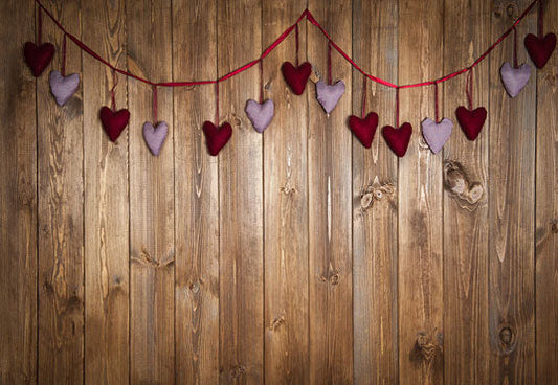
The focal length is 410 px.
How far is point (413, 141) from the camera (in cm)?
81.1
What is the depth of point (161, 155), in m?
0.816
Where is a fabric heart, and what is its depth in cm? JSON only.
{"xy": [437, 133], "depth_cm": 79.8}
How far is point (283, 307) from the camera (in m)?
0.810
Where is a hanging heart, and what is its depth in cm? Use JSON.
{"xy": [113, 121], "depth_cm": 79.8}
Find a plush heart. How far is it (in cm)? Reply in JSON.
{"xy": [540, 48], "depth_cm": 78.7}
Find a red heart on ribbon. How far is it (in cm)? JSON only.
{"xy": [364, 128], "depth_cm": 79.3}
